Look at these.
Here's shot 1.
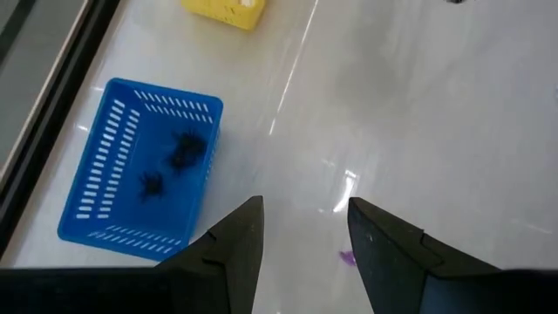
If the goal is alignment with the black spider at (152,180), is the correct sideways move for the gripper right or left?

left

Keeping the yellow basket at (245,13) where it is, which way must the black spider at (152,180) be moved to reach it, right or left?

right

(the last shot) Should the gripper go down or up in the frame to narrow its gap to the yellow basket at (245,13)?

up

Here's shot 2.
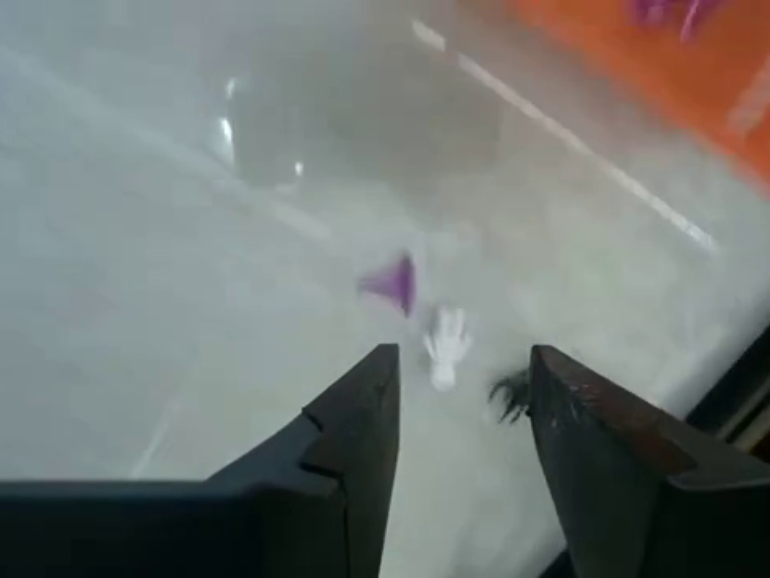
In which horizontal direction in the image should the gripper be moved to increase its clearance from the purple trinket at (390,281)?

right

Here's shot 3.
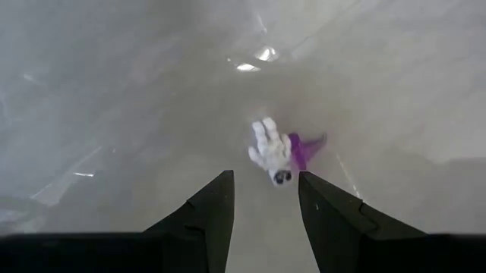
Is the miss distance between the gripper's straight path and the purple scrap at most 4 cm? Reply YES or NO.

YES

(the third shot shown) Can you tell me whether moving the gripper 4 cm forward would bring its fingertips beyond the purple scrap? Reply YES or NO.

YES

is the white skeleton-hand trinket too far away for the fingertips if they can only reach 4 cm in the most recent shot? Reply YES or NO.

NO

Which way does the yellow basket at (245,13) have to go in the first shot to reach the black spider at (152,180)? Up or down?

down

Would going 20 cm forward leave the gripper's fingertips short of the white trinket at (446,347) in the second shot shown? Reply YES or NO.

NO

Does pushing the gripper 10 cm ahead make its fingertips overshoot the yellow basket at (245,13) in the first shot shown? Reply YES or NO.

NO

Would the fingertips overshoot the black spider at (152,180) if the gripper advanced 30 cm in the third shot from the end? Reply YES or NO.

YES

